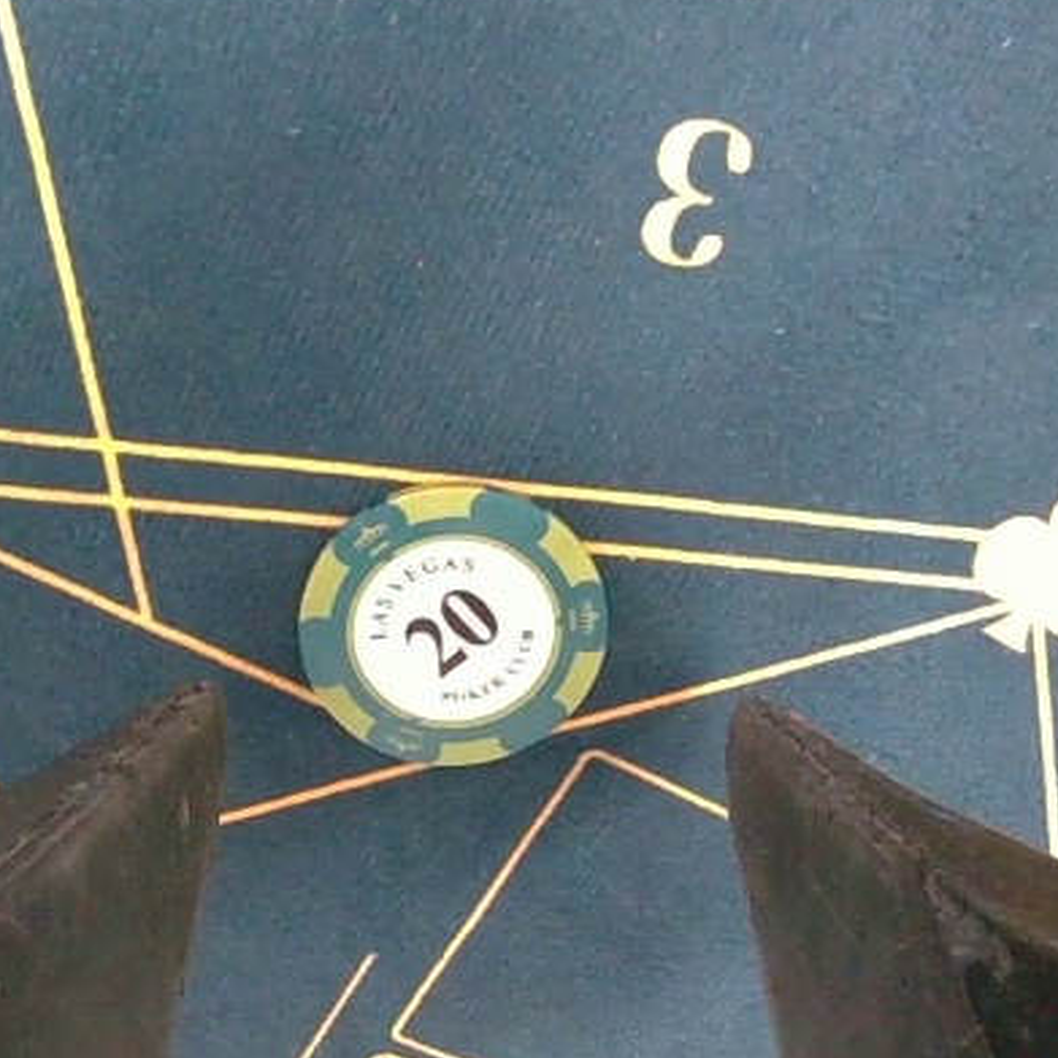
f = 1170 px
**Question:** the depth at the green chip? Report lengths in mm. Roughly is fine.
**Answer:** approx. 149 mm

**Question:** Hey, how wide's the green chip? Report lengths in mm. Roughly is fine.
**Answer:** approx. 39 mm

